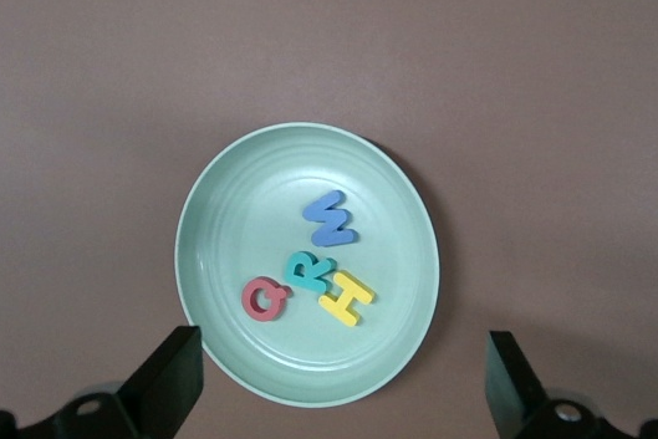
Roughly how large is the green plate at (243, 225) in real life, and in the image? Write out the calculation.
Real size ≈ 19.7 cm
Edge pixels: (307, 123), (307, 406)
Size in pixels = 406 - 123 = 283 px
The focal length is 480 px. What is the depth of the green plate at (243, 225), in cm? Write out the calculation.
Depth = focal length · real size / size in pixels = 480 · 19.7 / 283 = 33.4 cm
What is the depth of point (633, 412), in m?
0.306
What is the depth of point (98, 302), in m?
0.411
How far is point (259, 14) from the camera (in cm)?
37.4
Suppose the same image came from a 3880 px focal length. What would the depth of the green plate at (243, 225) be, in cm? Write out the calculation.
Depth = focal length · real size / size in pixels = 3880 · 19.7 / 283 = 270.1 cm
